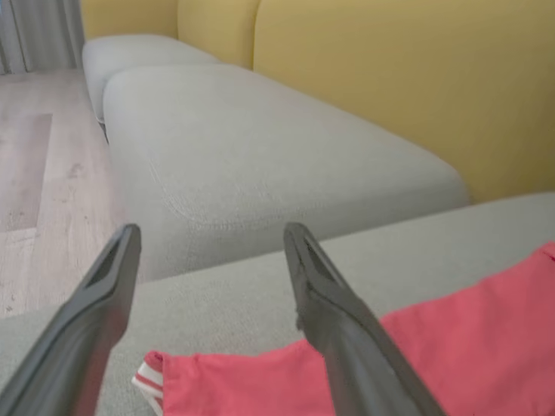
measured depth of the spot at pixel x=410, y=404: 7.3 cm
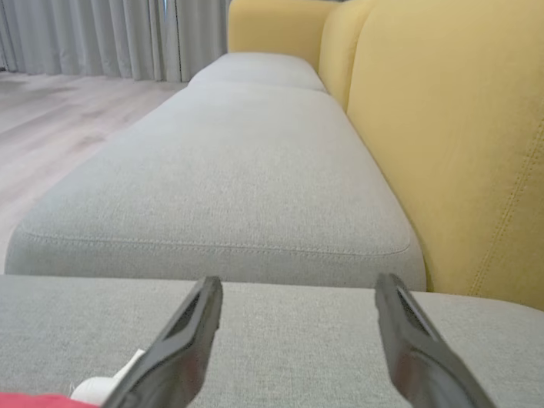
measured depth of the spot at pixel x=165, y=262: 46.1 cm
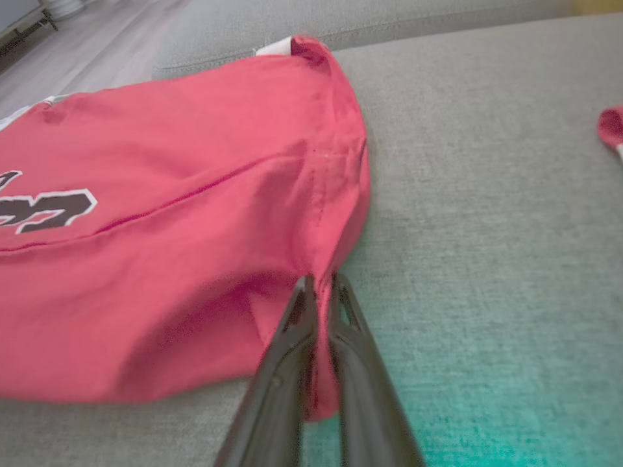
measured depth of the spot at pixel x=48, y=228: 15.5 cm
